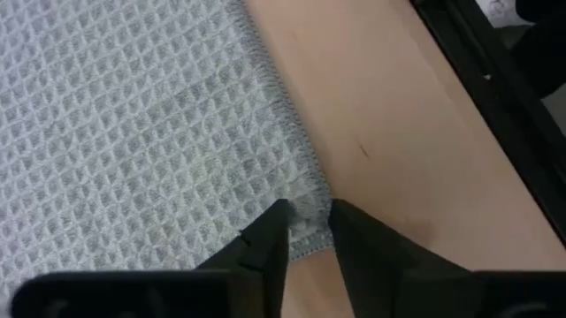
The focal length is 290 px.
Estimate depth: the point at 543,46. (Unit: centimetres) 9.3 centimeters
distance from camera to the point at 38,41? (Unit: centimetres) 11.3 centimeters
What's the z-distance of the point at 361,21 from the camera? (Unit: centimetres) 9.9 centimeters
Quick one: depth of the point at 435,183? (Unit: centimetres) 9.6 centimeters
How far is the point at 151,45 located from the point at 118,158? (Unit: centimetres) 4.5 centimeters
